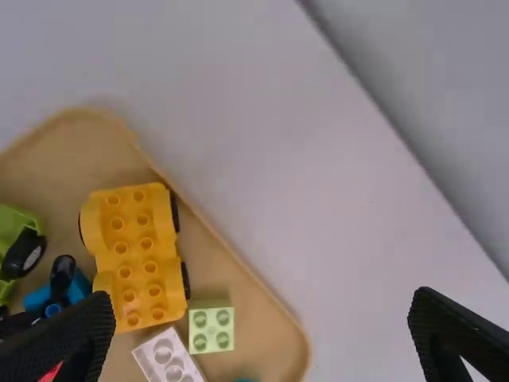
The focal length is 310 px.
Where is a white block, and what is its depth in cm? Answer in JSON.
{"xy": [169, 359], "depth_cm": 22.2}
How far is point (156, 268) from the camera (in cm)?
21.0
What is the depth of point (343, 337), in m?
0.270
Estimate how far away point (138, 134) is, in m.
0.236
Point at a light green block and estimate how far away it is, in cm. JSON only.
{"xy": [212, 328], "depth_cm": 22.4}
